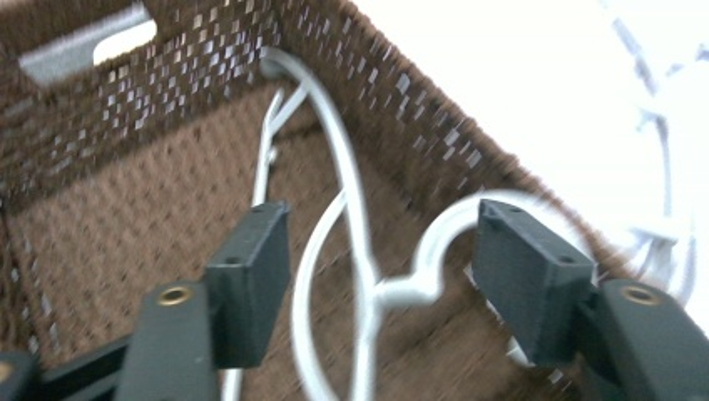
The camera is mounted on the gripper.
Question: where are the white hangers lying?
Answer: inside the brown basket

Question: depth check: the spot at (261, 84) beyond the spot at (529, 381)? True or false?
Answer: true

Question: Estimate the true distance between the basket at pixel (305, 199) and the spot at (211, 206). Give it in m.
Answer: 0.068 m

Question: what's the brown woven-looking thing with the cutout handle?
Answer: a basket

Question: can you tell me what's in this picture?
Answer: a gripper's two dark fingers are reaching over a brown woven basket with white plastic hangers in it, with a bright white surface off to the side.

